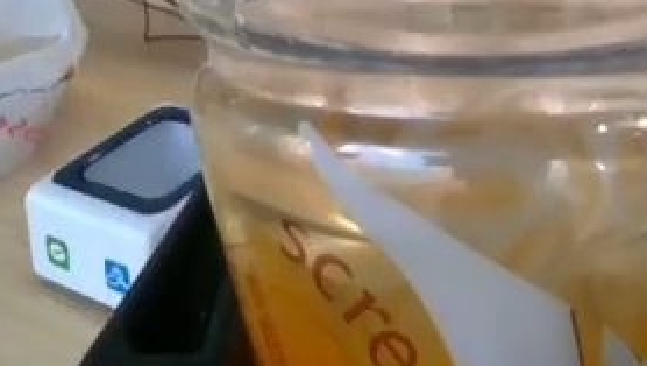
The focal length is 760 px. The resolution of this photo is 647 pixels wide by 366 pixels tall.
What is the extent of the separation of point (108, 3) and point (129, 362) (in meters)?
0.958

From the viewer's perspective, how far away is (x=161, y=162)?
46.6 cm

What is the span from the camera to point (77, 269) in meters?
0.443

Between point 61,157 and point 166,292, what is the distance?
0.569 metres

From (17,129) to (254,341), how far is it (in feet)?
1.838

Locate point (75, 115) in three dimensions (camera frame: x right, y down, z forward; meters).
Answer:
(-0.218, -0.061, 0.711)

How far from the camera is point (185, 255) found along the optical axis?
10.1 centimetres

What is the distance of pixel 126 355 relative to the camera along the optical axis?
3.41 inches

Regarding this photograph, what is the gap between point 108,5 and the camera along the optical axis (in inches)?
38.25

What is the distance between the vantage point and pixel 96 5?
3.198 ft

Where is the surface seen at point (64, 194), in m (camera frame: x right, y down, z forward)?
(-0.141, 0.006, 0.443)

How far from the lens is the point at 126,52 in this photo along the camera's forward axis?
2.742 feet

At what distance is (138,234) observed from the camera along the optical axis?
0.404 meters

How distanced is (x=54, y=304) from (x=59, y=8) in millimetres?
261

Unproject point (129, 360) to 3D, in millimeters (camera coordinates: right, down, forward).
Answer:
(-20, 19, 86)

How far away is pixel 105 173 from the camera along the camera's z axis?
0.461 m
